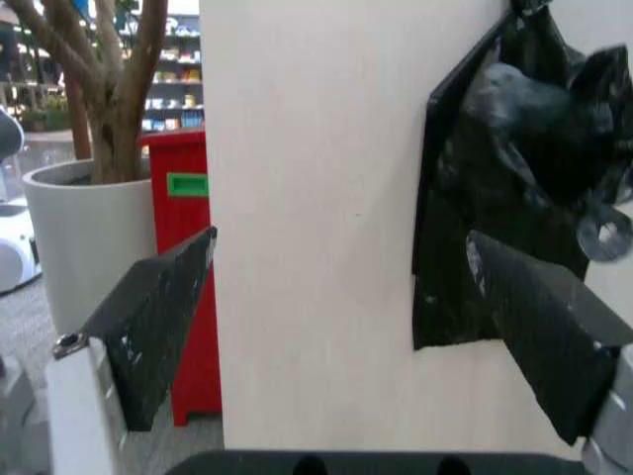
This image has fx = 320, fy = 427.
Question: distance between pixel <583, 337> and pixel <73, 206>? In centimeters, please. Write numbers in words.
Answer: Ninety-two centimetres.

Question: Is pixel <247, 433> nearer to the camera than pixel <583, 337>, or the other way round?
Answer: Pixel <583, 337>.

Question: What is the distance between the camera and pixel <73, 206>? In centimeters, please. Write numbers in words.
Answer: Seventy-four centimetres.

